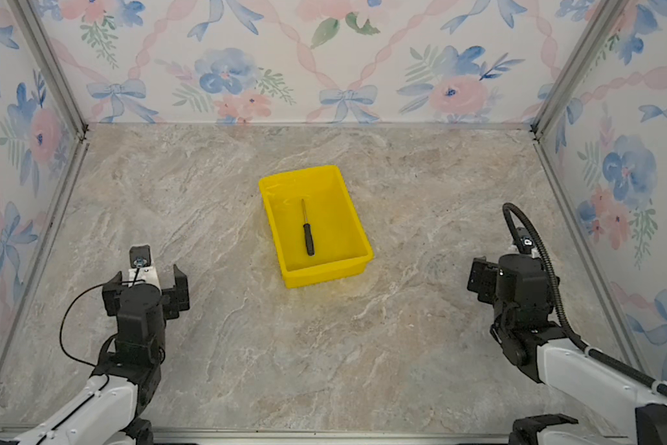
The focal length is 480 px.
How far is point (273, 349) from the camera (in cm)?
87.8
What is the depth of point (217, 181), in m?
1.121
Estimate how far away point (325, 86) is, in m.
1.172
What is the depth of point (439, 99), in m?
1.198
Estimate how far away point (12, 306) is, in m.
0.982
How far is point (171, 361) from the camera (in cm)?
86.7
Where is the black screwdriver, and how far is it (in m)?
(307, 227), 1.026 m
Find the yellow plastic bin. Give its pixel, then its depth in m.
(343, 248), 0.988 m
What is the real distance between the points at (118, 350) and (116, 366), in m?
0.024
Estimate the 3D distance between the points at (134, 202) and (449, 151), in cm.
75.8
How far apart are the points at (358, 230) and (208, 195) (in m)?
0.352
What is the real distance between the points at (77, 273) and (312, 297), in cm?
47.3
